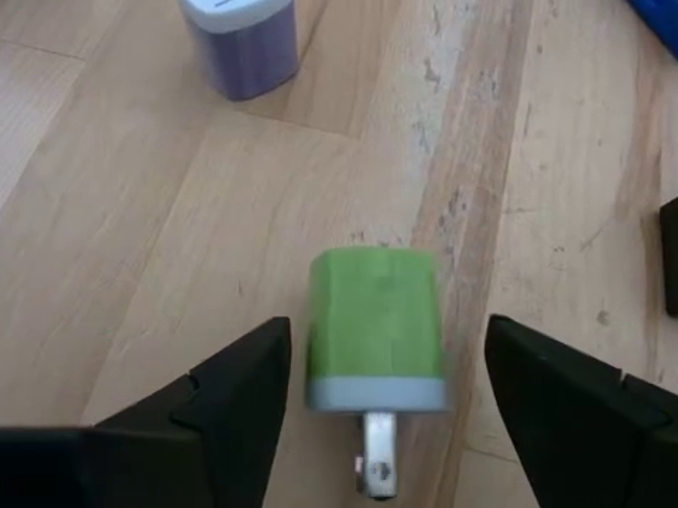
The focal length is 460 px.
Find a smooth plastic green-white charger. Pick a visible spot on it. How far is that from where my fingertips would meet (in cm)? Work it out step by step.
Where the fingertips would meet: pixel (386, 333), depth ~ 10.9 cm
Smooth plastic green-white charger: pixel (375, 335), depth ~ 9.4 cm
Forward = object depth - fingertip depth = 9.4 - 10.9 = -1.5 cm
Right of the fingertips ~ -0.4 cm
Down from the fingertips ~ -0.2 cm
Total distance = sqrt(forward**2 + right**2 + down**2) = sqrt((-1.5)**2 + (-0.4)**2 + (-0.2)**2) = 1.6 cm
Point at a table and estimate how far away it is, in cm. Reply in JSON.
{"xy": [72, 242], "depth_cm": 12.7}
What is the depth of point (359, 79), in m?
0.150
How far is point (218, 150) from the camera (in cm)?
13.9
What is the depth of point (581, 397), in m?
0.069
